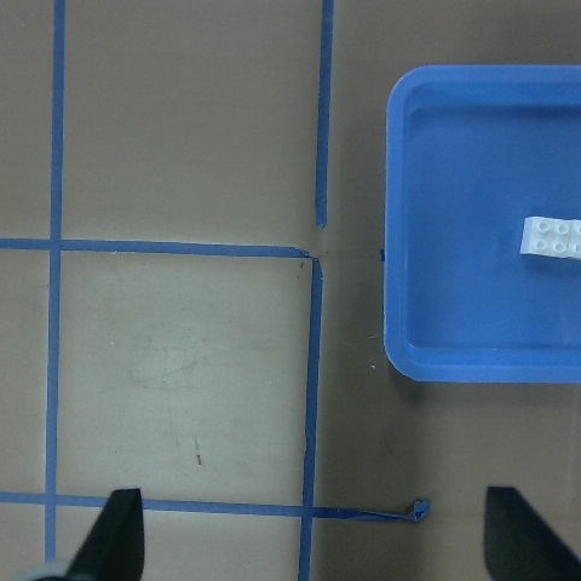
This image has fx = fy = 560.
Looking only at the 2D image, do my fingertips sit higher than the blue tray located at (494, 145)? No.
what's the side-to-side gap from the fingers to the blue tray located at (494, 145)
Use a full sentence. To line the gripper up with the blue tray located at (494, 145), it needs to move 18.1 cm to the right.
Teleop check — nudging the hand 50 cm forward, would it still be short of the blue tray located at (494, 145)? No
